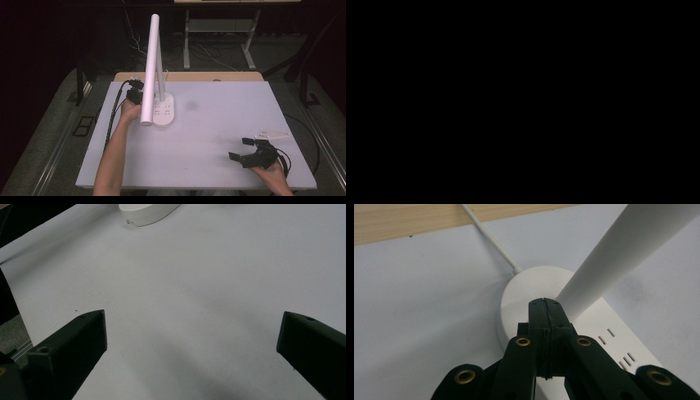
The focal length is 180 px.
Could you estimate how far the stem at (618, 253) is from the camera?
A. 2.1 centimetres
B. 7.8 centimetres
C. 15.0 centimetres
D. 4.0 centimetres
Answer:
B. 7.8 centimetres
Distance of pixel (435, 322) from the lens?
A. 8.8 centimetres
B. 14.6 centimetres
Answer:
B. 14.6 centimetres
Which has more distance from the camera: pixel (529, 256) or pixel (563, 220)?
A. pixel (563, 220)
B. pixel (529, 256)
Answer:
A. pixel (563, 220)
